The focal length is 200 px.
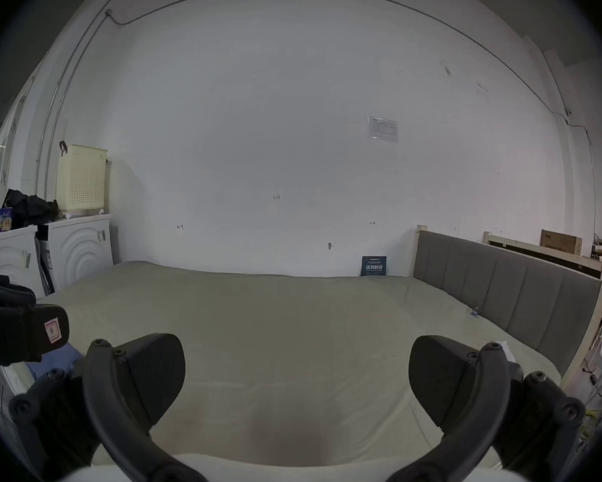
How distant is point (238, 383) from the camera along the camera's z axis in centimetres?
38.0

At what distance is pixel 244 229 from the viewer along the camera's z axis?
118.8cm

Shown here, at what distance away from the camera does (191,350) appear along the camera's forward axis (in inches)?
17.96

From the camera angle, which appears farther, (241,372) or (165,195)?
(165,195)

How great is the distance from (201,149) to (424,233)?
1.487 m

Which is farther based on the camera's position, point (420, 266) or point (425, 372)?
point (420, 266)

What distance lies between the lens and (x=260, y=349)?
0.515 meters

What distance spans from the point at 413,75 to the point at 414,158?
2.349 ft

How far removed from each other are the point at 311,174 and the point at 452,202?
3.502 feet

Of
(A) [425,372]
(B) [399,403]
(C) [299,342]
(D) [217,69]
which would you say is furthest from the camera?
(D) [217,69]

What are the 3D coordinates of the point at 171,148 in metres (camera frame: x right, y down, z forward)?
(-0.865, -0.619, 1.087)

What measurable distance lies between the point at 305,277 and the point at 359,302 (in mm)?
410

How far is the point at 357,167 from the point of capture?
116.5 centimetres

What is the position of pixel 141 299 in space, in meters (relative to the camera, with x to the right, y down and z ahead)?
(-0.668, 0.251, 0.659)

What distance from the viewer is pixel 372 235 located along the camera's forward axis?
1228 millimetres

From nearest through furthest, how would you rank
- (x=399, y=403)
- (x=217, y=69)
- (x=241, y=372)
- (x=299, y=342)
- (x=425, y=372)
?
(x=425, y=372) < (x=399, y=403) < (x=241, y=372) < (x=299, y=342) < (x=217, y=69)

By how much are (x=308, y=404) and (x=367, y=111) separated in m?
1.474

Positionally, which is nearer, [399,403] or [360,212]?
[399,403]

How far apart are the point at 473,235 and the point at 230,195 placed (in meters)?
1.855

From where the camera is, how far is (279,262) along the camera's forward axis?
122.3 cm

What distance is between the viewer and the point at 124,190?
110.5 centimetres

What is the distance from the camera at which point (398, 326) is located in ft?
2.067

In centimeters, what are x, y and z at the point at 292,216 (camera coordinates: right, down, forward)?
(-5.0, -14.4, 119.2)
